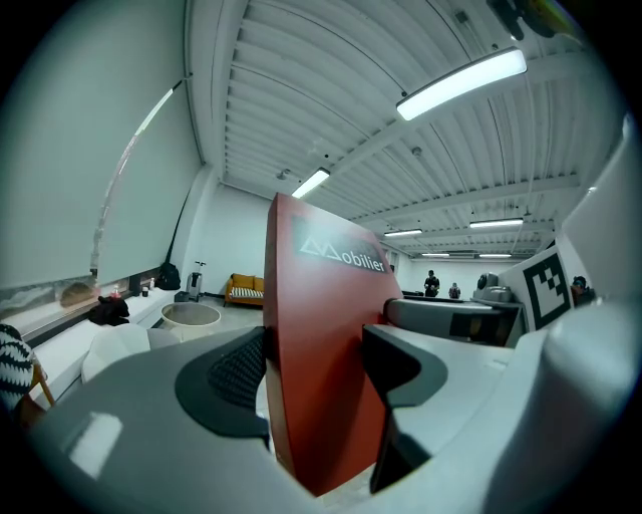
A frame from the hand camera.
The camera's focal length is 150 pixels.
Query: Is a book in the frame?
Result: Yep
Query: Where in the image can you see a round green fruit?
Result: Can't see any round green fruit
